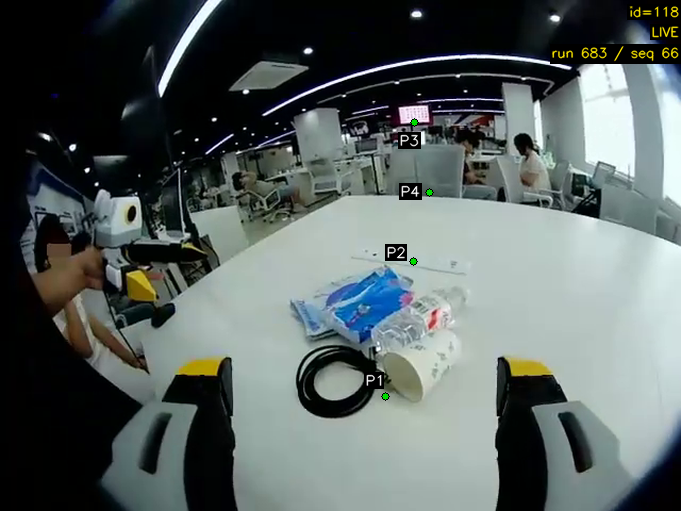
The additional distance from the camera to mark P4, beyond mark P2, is 0.56 metres.
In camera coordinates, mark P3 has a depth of 2.75 metres.
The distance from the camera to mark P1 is 0.26 metres.
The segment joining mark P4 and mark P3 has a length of 2.36 metres.
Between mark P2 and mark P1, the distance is 0.35 metres.
